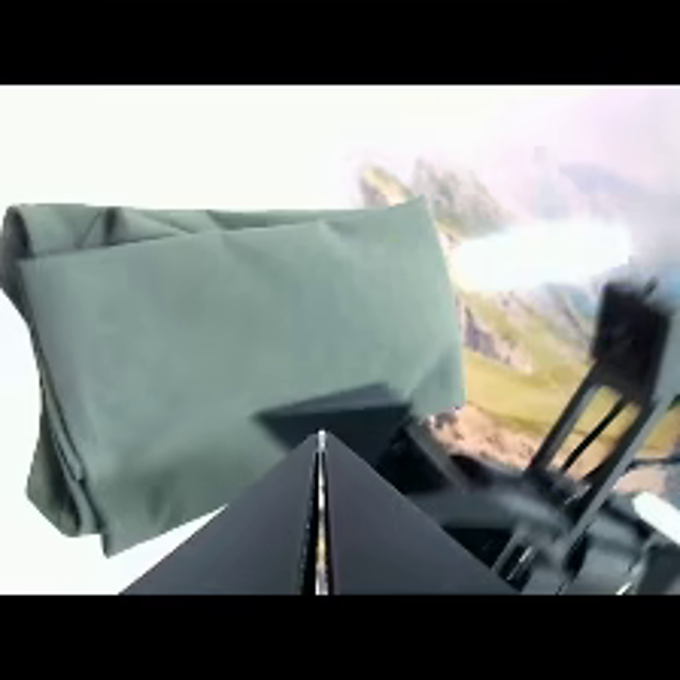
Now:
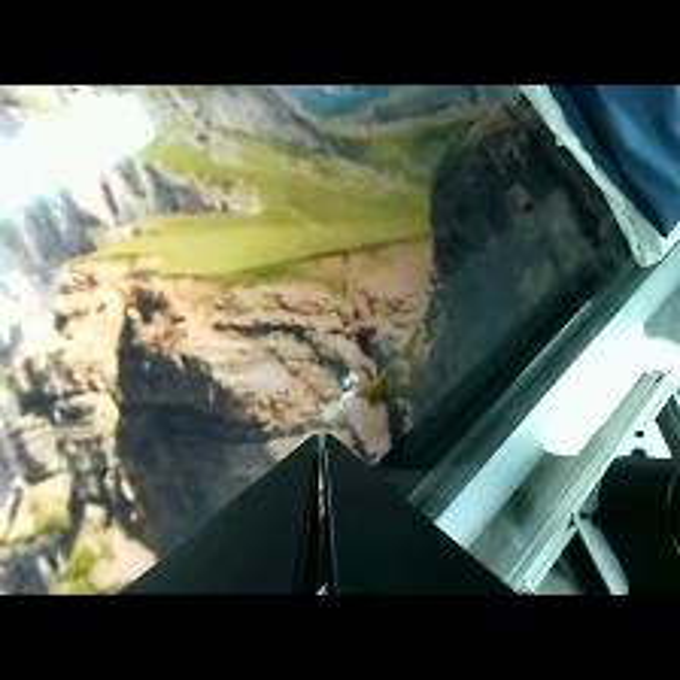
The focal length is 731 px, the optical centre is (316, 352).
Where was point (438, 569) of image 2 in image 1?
on the gripper
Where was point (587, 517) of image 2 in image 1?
out of view
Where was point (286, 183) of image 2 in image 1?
[552, 358]
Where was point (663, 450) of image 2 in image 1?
out of view
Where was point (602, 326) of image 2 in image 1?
out of view
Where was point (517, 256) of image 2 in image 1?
out of view
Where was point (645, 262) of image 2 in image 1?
out of view
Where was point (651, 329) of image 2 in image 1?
out of view
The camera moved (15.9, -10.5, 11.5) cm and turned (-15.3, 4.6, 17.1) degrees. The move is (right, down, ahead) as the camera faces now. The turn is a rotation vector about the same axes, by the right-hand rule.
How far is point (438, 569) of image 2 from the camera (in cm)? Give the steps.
In image 1: it moves with the camera, so can't triangulate
Depth ≈ 11.2 cm
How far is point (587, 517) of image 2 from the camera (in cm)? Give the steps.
In image 1: out of view, so can't triangulate
Depth ≈ 71.1 cm
